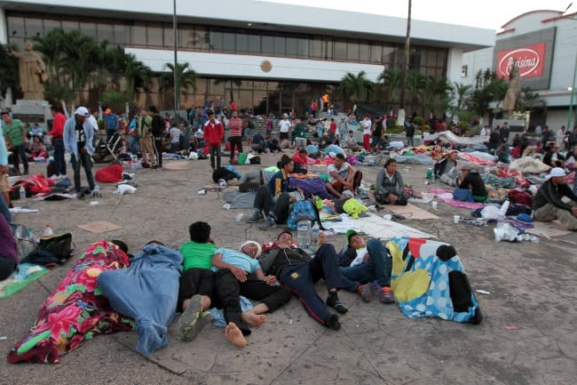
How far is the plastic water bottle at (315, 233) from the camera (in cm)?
652.7
